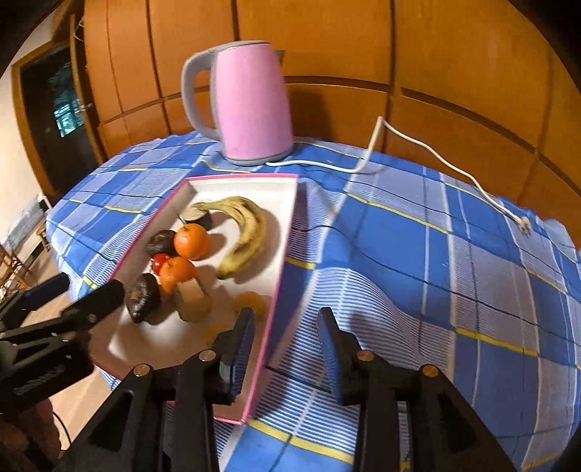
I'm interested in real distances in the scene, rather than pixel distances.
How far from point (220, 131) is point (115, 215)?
261 millimetres

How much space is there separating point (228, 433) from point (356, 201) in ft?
1.010

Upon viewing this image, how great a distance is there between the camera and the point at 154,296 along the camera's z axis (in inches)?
6.93

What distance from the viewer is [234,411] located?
129mm

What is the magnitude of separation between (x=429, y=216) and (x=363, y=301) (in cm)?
21.4

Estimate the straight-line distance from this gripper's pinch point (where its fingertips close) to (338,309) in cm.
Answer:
6.0

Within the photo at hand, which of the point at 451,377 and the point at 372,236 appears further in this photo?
the point at 372,236

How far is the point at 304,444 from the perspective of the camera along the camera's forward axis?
11.4 cm

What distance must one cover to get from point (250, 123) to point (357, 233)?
258 millimetres

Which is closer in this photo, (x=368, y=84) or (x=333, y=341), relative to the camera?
(x=333, y=341)

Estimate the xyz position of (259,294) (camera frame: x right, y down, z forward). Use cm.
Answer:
(-2.4, 3.8, 20.3)

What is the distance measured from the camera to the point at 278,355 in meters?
0.164

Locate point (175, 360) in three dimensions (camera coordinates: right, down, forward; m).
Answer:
(-0.095, 0.092, 0.159)

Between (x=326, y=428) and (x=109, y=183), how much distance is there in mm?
709

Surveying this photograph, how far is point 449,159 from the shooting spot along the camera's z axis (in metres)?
0.362

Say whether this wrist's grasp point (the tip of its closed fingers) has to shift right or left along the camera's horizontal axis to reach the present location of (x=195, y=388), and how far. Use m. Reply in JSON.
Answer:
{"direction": "left", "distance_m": 0.030}

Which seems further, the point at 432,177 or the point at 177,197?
the point at 432,177

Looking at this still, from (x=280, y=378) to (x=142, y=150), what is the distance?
2.703 feet

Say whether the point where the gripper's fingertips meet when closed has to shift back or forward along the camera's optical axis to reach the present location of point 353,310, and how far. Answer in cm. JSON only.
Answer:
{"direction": "forward", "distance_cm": 3.8}

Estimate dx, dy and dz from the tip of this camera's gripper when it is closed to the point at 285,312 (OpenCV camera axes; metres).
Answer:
(-0.001, 0.015, 0.062)

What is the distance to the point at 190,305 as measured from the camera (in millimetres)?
166

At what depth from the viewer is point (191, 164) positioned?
0.426 metres

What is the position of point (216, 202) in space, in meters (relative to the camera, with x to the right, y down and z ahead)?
(-0.084, -0.062, 0.258)

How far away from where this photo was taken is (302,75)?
1.268ft

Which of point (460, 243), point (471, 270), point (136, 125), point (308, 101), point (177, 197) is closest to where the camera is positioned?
point (471, 270)

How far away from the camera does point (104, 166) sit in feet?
1.999

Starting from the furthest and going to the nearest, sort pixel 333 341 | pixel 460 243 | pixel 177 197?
pixel 177 197
pixel 460 243
pixel 333 341
